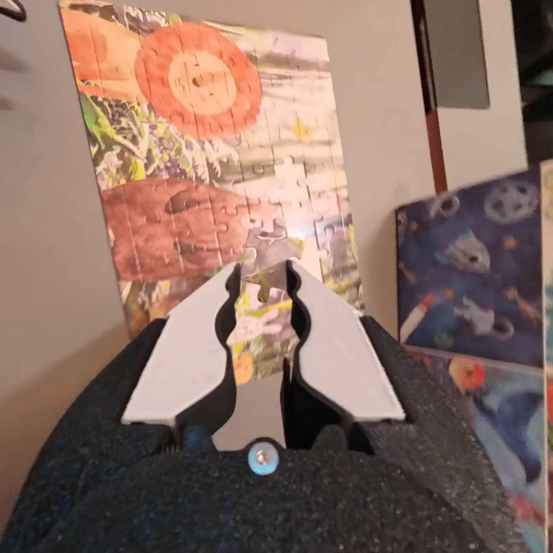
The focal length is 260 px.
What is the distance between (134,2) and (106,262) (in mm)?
198

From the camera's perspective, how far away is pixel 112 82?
197mm

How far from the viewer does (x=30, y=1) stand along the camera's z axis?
0.598 ft

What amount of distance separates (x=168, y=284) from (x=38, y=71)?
0.167 metres

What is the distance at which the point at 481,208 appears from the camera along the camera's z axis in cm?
23.0

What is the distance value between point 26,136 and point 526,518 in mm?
460

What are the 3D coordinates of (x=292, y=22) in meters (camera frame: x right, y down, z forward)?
(0.013, -0.232, 0.256)

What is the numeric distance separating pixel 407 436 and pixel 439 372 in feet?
0.788

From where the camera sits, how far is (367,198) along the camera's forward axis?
0.921 feet

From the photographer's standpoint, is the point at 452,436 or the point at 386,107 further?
the point at 386,107

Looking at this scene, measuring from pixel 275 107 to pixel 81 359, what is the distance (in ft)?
0.858

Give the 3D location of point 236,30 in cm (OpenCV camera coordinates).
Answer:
(-3.6, -20.9, 23.6)

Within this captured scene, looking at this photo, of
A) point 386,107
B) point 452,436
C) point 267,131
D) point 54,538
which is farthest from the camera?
point 386,107

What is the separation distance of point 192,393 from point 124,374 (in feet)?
0.071

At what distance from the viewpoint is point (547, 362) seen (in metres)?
0.195

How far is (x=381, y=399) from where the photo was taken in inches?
2.59

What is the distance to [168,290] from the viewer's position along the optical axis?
0.669ft

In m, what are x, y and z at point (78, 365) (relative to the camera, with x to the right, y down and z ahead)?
(-0.142, 0.064, 0.179)

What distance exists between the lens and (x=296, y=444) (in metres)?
0.244

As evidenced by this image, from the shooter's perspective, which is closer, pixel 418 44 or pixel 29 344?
pixel 29 344

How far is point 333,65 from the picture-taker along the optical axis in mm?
271

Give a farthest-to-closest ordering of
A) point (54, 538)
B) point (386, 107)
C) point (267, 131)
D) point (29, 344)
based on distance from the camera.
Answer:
point (386, 107), point (267, 131), point (29, 344), point (54, 538)

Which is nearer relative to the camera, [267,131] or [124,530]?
[124,530]
